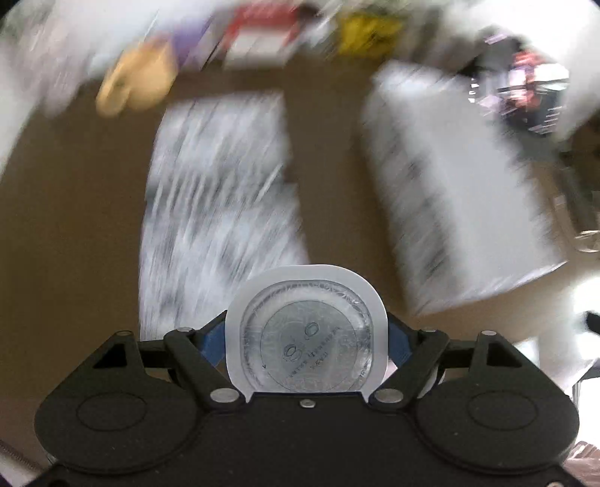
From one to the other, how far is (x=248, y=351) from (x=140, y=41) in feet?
1.90

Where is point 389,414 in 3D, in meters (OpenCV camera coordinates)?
(0.018, 0.037, 0.054)

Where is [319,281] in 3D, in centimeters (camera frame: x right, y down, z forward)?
(0.6, 1.4, 13.2)

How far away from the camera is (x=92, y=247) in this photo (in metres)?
0.28

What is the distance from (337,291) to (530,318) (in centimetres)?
35.2

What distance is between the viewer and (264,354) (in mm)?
123

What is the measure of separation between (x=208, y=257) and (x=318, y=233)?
0.394 ft

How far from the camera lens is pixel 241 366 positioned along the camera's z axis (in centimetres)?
11.9

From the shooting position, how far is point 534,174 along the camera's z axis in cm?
38.9

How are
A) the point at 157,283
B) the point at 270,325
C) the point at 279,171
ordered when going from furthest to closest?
the point at 279,171
the point at 157,283
the point at 270,325

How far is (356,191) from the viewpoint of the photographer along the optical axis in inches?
13.00

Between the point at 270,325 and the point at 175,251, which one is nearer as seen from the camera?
the point at 270,325

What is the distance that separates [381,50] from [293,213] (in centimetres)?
36.7

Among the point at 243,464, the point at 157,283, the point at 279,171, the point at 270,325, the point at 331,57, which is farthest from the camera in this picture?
the point at 331,57

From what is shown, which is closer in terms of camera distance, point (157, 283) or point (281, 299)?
point (281, 299)

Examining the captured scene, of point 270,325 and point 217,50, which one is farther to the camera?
point 217,50

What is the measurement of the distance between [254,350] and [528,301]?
385 millimetres

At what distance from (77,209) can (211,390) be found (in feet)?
1.28

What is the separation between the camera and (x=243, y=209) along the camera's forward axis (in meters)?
0.30

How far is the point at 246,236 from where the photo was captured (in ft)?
0.96

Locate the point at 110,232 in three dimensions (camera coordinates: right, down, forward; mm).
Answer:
(-245, -23, 290)

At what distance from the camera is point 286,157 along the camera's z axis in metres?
0.33

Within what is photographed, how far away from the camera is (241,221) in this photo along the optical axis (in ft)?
0.98
